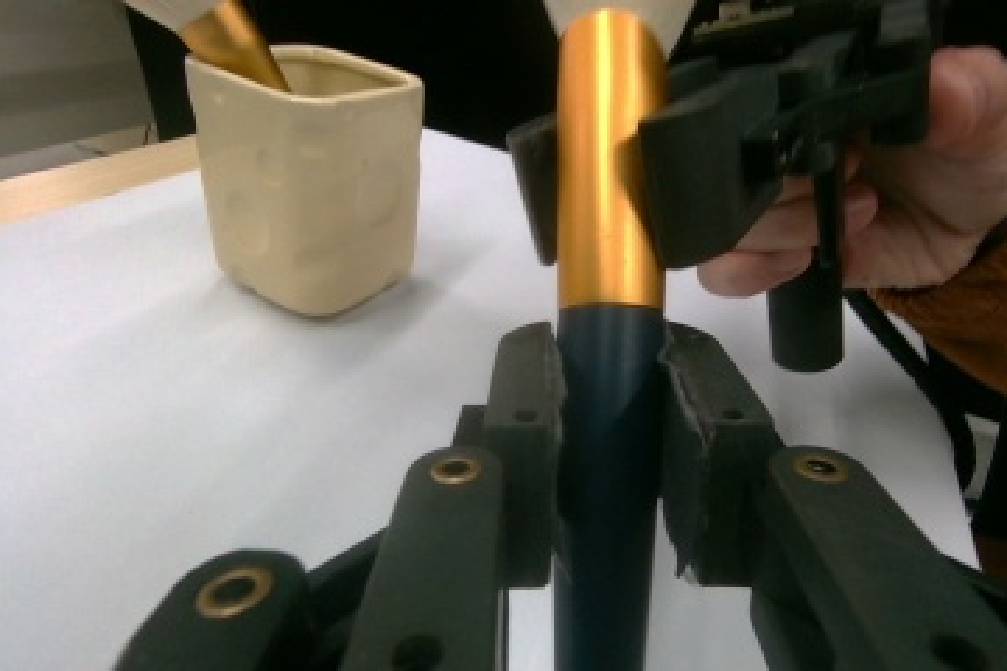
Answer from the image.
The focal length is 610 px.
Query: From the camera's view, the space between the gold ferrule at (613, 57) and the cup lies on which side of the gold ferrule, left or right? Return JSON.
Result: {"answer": "left"}
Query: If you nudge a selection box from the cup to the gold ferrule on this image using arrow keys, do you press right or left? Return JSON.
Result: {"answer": "right"}
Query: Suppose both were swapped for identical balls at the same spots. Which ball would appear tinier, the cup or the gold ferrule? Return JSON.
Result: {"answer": "the cup"}
